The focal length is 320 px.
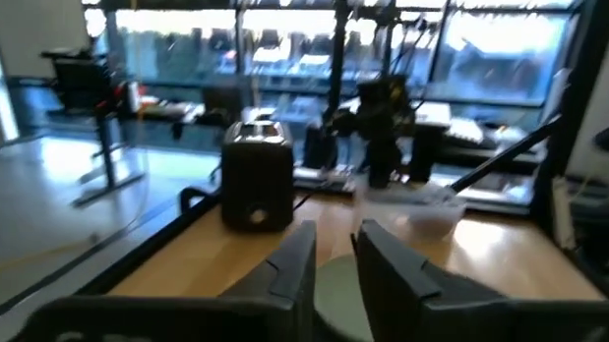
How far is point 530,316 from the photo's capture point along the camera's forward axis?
0.115 ft

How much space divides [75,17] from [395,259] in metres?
4.314

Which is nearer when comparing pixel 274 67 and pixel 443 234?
pixel 443 234

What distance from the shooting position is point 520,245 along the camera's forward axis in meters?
0.609

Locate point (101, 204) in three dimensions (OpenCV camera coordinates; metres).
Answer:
(-1.664, 0.279, 2.586)

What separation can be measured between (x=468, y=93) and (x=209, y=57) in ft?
9.414

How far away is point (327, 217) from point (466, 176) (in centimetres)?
33.6

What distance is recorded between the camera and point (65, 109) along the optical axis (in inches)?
88.58

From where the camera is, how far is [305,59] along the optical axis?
11.362ft

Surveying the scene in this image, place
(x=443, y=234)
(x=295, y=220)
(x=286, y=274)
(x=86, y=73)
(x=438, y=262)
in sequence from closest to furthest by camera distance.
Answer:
(x=286, y=274) → (x=438, y=262) → (x=443, y=234) → (x=295, y=220) → (x=86, y=73)

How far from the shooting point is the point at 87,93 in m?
2.189

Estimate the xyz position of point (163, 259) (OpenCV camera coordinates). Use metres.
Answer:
(-0.234, 0.148, 0.523)

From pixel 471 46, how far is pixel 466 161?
2.646 metres

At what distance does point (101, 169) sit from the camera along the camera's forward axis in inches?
126.31

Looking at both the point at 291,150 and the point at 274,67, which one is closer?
the point at 291,150

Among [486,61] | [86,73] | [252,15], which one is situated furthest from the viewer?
[252,15]

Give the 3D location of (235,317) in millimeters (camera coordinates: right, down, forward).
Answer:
(-8, 17, 36)

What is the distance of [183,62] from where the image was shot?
3.770 meters

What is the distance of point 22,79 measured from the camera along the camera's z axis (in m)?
3.533

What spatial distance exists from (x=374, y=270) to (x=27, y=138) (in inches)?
205.08

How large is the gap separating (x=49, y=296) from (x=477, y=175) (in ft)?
6.594

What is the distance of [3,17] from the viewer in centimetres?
333.4

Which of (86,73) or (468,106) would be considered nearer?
(86,73)
